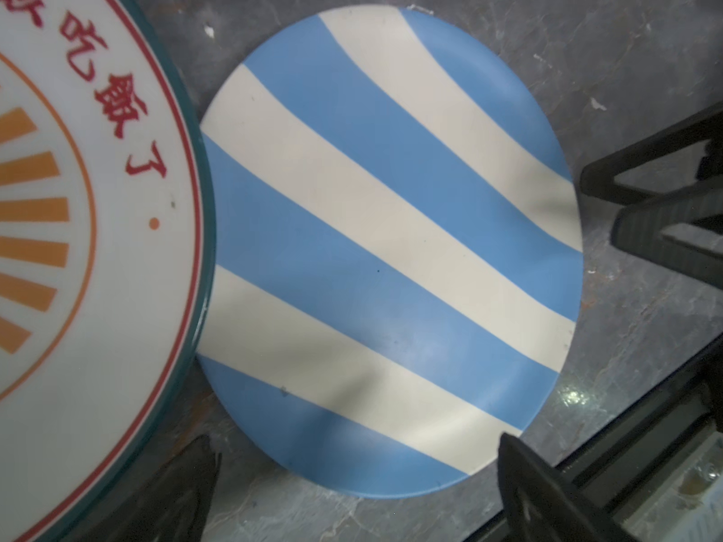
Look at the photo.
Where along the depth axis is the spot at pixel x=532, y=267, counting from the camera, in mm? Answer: Approx. 170 millimeters.
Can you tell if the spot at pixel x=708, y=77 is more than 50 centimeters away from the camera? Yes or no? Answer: No.
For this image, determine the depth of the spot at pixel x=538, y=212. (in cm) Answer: Approx. 17.4 centimeters.
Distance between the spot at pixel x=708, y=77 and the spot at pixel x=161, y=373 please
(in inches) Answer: Approx. 16.5 inches.
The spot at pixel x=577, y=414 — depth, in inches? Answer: Approx. 7.4 inches.
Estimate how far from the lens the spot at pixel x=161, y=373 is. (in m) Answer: Approx. 0.095 meters.
